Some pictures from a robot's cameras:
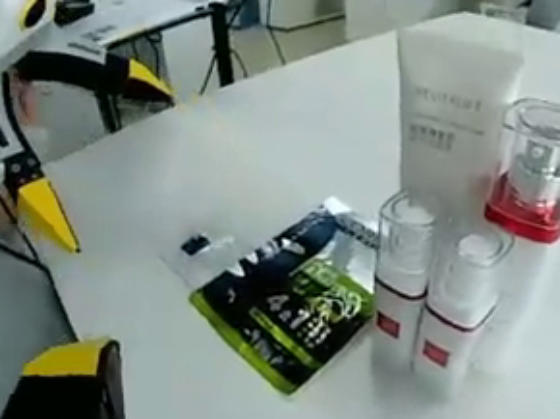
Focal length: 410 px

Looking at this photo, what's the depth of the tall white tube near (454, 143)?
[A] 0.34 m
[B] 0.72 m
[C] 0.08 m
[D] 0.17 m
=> [D]
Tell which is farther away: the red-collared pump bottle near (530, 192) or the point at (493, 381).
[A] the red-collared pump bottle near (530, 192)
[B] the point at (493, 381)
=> [B]
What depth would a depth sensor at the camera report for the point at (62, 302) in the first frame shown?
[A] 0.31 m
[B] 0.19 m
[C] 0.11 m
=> [A]
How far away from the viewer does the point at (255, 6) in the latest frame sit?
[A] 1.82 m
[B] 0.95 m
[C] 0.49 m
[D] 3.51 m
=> [D]
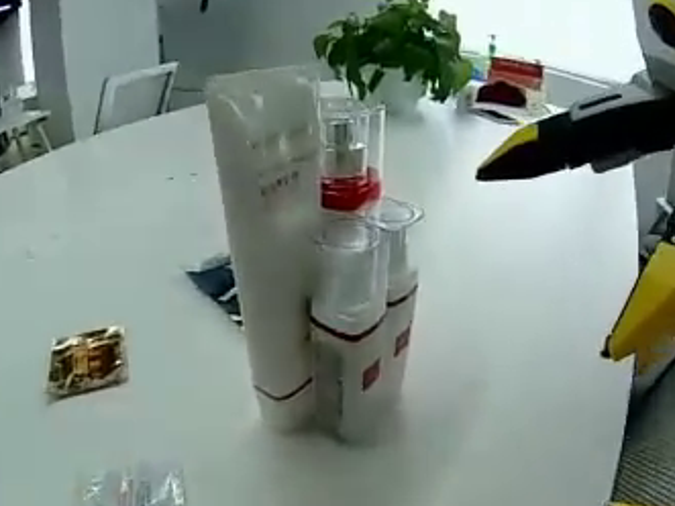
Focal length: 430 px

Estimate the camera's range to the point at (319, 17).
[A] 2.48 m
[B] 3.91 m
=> [A]
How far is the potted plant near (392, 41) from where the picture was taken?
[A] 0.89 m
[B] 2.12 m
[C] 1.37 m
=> [A]
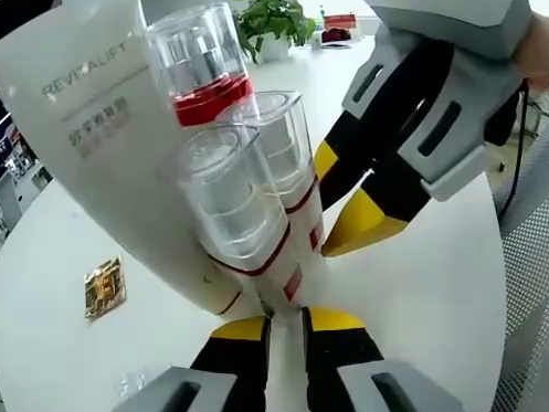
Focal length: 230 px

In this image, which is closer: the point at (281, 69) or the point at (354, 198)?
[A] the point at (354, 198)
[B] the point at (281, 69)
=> [A]
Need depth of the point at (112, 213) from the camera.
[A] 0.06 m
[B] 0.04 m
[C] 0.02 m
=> [A]
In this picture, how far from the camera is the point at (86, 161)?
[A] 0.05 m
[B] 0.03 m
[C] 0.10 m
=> [A]
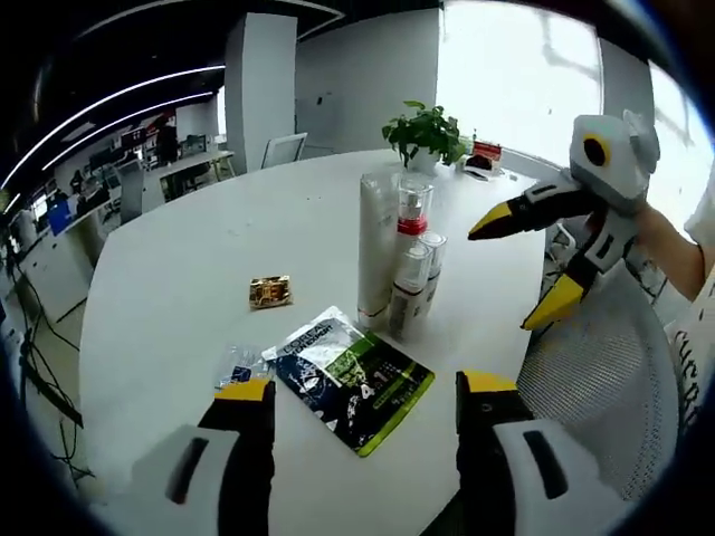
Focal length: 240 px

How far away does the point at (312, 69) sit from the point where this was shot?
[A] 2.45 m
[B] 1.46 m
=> [A]
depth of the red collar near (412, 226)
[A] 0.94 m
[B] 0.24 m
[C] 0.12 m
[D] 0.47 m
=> [B]
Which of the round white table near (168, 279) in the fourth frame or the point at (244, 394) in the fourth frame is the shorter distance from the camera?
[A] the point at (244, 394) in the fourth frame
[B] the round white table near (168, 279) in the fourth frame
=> [A]
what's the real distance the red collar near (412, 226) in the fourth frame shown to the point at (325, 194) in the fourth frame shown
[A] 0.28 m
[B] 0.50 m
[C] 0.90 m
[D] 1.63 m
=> [B]
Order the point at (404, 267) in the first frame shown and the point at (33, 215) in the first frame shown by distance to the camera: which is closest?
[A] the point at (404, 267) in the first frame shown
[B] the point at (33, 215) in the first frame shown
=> [A]
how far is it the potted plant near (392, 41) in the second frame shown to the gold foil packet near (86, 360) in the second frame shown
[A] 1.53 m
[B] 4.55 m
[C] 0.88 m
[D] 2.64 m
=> [C]
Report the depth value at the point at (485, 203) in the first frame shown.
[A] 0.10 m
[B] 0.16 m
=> [B]
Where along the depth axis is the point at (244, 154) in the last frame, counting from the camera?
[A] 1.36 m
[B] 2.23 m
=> [B]
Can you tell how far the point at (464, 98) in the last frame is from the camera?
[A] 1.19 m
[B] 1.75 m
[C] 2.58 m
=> [B]
